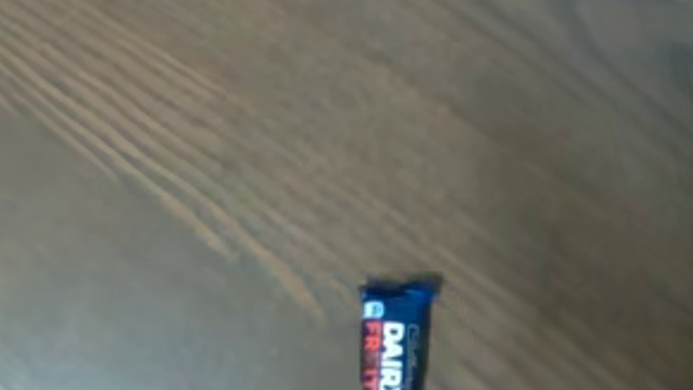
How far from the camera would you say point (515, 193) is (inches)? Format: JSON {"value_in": 17.3}
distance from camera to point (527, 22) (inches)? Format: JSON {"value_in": 18.7}
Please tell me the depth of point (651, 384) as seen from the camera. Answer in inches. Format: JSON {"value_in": 16.2}
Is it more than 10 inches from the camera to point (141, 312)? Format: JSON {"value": true}
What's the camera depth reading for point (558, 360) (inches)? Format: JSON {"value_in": 16.3}
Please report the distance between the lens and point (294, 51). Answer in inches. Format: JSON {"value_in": 18.0}
